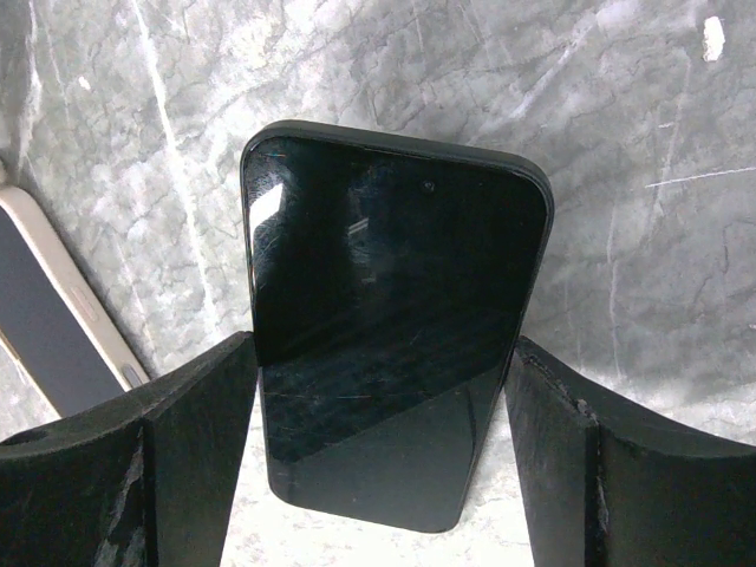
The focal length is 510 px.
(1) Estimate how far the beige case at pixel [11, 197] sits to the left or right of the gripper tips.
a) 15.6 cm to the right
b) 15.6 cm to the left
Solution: b) 15.6 cm to the left
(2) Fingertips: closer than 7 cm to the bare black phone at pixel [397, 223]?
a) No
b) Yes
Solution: b) Yes
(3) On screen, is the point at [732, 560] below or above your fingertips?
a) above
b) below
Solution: b) below
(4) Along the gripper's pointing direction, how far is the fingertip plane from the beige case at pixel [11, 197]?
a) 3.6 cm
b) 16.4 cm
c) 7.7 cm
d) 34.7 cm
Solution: c) 7.7 cm
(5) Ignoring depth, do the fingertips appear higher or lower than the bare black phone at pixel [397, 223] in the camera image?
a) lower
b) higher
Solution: a) lower
